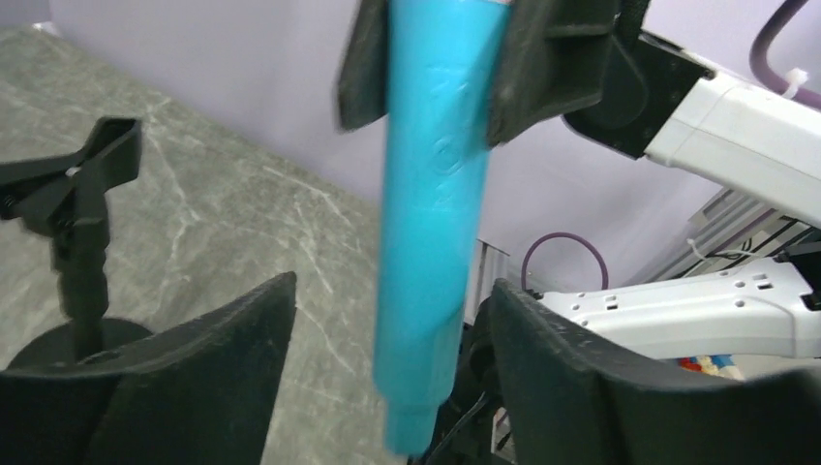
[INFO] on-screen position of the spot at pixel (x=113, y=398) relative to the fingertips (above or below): Below
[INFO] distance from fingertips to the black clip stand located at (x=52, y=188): 0.17 m
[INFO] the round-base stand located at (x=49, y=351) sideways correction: Left: 0.28 m
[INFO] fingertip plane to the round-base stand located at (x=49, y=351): 0.05 m
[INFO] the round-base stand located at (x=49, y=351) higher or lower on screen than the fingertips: Lower
